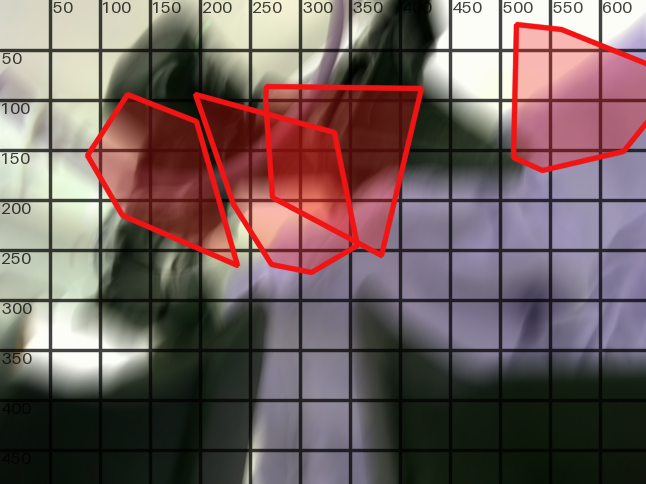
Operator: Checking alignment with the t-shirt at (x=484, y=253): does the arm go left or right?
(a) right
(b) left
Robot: a
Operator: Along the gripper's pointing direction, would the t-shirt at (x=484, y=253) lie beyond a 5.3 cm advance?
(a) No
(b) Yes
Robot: a
